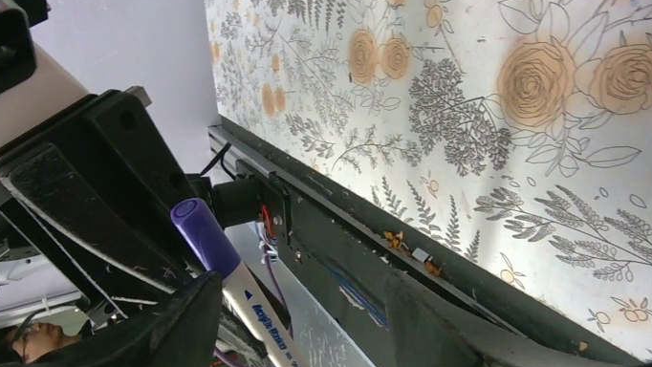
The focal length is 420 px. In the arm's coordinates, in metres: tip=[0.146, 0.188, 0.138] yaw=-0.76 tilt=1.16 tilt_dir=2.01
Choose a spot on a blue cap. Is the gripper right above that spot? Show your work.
Blue cap: pixel (192, 219)
Where the gripper would land: (554, 198)
Gap right in the image ≈ -0.015 m
Gap up in the image ≈ 0.023 m (measured in the arm's xy plane; from this camera angle, the point appears below the landing spot)
Image right, in the arm's axes = (cos(yaw), sin(yaw)) = (cos(-0.76), sin(-0.76)) = (0.725, -0.689)
Image up, in the arm's axes = (-sin(yaw), cos(yaw)) = (0.689, 0.725)
Move = gap right * image right + gap up * image up = -0.015 * (0.725, -0.689) + 0.023 * (0.689, 0.725) = (0.005, 0.027) m
New position = tip + move = (0.146, 0.188) + (0.005, 0.027) = (0.151, 0.215) m
Length of the move = sqrt(0.005^2 + 0.027^2) = 0.027 m
Lined up (within 0.02 m)? 0.027 >= 0.02, so no
